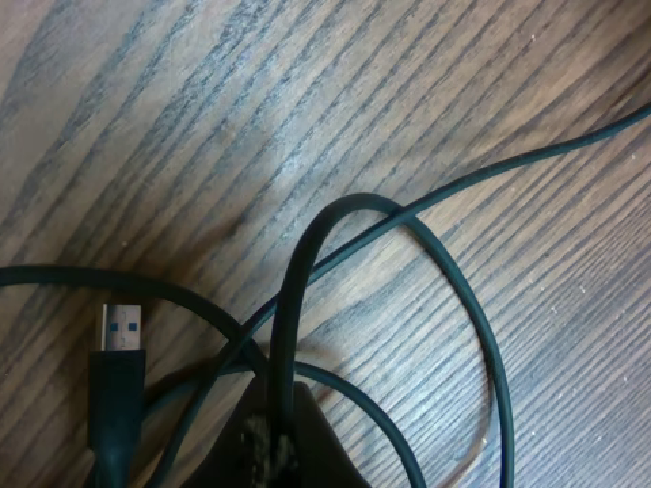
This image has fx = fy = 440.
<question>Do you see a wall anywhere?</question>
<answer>no</answer>
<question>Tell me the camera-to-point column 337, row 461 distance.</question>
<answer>~6.1 cm</answer>
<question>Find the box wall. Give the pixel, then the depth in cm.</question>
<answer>no box wall in this image</answer>
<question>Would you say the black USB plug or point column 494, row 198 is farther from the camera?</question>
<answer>point column 494, row 198</answer>
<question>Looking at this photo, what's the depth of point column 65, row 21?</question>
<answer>~11.0 cm</answer>
